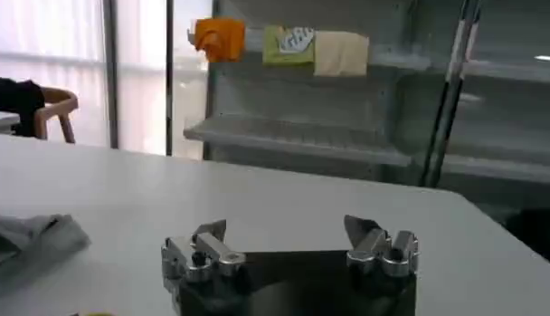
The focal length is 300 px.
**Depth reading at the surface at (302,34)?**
approx. 42.8 inches

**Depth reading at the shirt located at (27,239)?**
approx. 12.4 inches

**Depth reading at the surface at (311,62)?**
approx. 42.6 inches

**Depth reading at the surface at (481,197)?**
approx. 59.3 inches

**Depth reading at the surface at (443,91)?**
approx. 38.8 inches

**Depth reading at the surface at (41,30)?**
approx. 72.7 inches

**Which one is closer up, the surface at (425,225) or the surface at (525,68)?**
the surface at (425,225)

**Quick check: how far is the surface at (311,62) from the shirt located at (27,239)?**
approx. 37.9 inches

